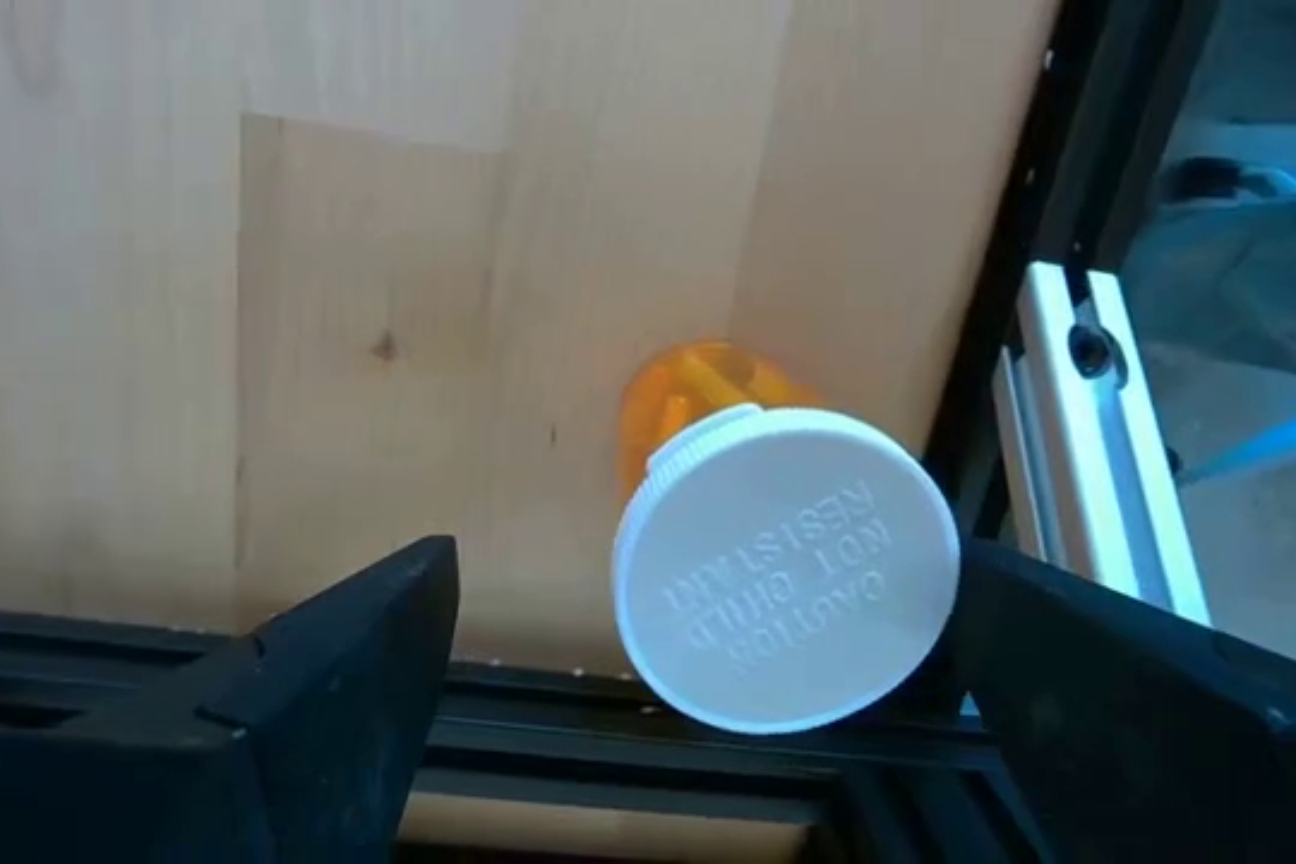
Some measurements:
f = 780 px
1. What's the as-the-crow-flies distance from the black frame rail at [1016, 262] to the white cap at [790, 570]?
Straight line: 100 mm.
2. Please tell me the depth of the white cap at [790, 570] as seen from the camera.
93 mm, roughly.
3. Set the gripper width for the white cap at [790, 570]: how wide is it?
My estimate is 42 mm.
